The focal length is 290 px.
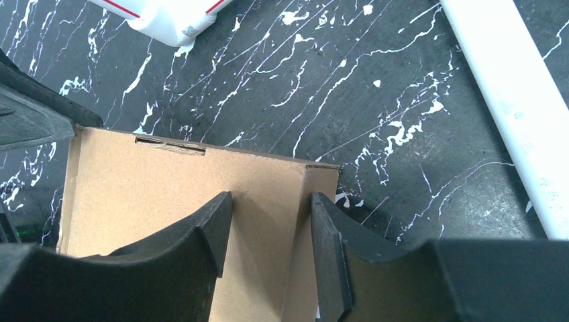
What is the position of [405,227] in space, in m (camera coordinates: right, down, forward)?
(0.071, 0.038, 0.171)

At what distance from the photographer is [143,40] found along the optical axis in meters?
0.281

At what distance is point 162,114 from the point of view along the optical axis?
0.869 ft

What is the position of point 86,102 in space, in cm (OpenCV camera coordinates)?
(-22.0, -6.8, 32.0)

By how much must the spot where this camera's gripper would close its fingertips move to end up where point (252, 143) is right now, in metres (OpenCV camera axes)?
(-0.017, -0.033, 0.071)

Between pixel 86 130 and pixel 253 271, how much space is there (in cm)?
17.1

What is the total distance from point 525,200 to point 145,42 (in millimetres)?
320

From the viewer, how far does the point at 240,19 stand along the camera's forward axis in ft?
0.752

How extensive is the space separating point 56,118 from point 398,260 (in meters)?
0.232

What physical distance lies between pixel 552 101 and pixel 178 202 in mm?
189

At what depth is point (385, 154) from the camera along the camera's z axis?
177 millimetres

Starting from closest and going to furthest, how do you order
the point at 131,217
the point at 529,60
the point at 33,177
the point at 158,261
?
the point at 158,261
the point at 529,60
the point at 131,217
the point at 33,177

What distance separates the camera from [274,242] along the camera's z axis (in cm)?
13.9

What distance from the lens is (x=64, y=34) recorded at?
0.346m

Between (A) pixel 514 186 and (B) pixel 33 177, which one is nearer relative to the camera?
(A) pixel 514 186

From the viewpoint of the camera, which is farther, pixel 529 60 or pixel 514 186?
pixel 514 186

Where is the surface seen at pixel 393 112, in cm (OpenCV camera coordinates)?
(6.6, -3.1, 17.6)

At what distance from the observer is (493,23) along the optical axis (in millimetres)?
133

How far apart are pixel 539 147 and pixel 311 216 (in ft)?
0.335

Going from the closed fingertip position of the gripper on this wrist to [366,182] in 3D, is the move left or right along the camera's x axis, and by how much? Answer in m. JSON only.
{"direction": "right", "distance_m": 0.059}

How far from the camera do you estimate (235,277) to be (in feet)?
0.490

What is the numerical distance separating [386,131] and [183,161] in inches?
4.82

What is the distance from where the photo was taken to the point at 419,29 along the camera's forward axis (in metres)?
0.170

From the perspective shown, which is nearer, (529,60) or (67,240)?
(529,60)

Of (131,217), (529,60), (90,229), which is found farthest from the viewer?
(90,229)

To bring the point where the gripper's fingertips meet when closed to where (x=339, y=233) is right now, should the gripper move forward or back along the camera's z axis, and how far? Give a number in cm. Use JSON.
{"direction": "back", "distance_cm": 6.2}

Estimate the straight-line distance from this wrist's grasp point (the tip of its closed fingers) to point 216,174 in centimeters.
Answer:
3.2
